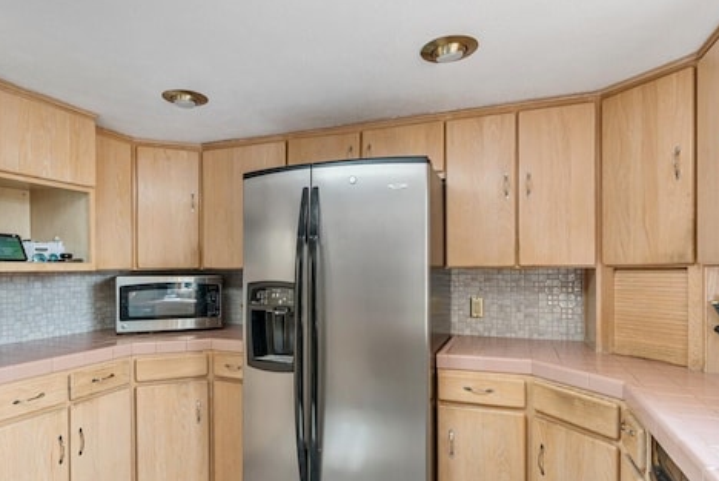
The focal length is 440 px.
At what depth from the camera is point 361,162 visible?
1890 millimetres

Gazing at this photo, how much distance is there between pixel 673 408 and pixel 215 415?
2.07m

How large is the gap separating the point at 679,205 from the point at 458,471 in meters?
1.40

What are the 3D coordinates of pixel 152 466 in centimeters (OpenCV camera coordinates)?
(-111, 121, 223)

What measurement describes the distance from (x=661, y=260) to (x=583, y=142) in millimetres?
630

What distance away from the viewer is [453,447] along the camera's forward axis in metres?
1.92

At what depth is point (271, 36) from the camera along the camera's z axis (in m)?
1.54

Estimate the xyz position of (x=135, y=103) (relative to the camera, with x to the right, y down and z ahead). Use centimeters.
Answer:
(-108, -65, 212)

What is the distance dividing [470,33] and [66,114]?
1.87 meters

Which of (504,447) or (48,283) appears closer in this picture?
(504,447)

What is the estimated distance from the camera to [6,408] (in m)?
1.63

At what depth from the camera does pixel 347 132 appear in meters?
2.47

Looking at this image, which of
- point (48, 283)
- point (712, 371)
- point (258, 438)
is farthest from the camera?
point (48, 283)

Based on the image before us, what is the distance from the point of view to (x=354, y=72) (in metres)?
1.85

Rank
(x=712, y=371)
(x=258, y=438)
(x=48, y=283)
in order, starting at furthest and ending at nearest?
(x=48, y=283) > (x=258, y=438) > (x=712, y=371)

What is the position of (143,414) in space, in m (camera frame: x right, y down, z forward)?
(-1.15, 0.92, 2.22)

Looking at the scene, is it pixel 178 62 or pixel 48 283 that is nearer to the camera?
pixel 178 62

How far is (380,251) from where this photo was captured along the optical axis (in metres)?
1.85

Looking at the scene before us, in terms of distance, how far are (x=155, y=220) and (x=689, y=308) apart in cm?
271

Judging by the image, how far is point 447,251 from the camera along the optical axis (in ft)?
7.43

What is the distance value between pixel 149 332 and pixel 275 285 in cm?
101

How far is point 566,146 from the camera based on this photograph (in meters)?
2.12

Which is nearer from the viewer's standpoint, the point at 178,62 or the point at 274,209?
the point at 178,62
